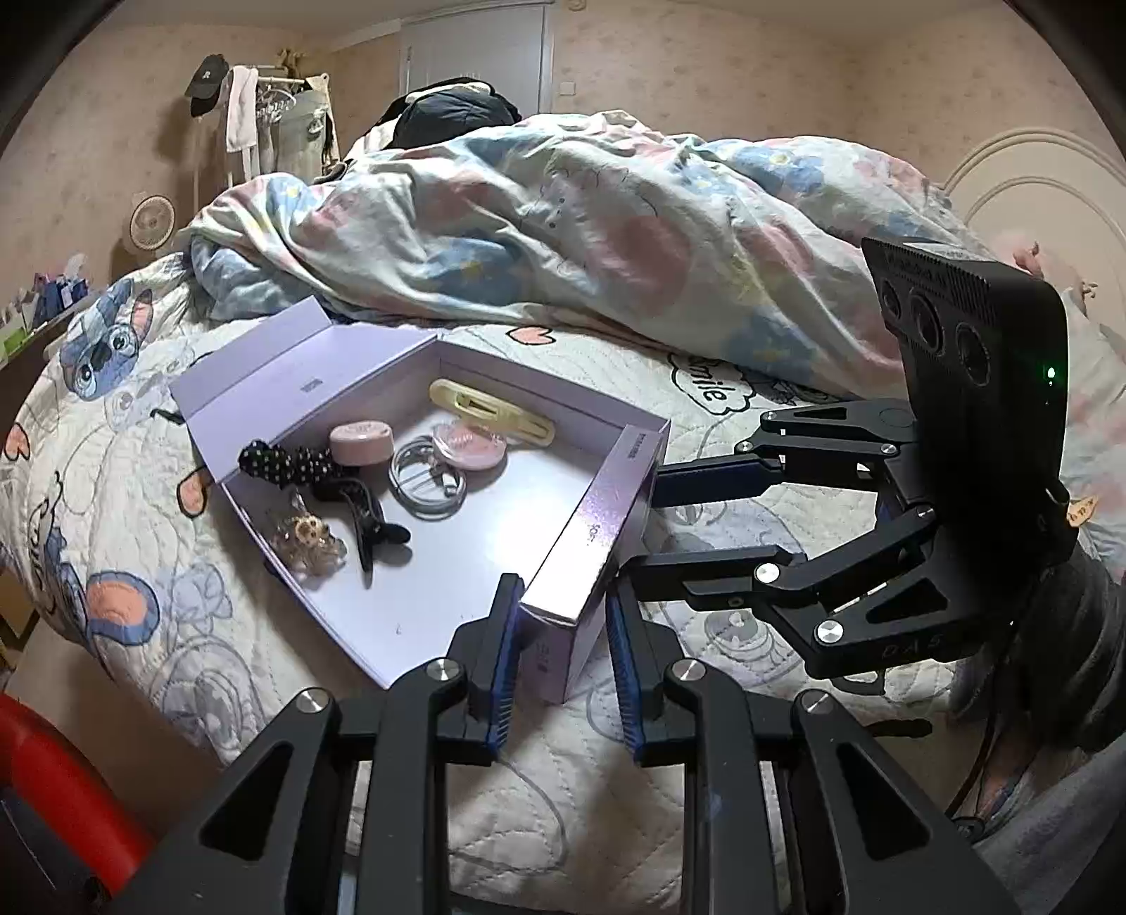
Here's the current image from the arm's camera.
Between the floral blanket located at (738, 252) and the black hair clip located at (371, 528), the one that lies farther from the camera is the floral blanket.
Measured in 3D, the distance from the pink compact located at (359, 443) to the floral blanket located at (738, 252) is 426 millimetres.
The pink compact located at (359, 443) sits 282 millimetres from the camera.
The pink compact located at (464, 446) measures 55 millimetres across.
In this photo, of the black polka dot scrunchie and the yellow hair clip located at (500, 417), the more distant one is the yellow hair clip.
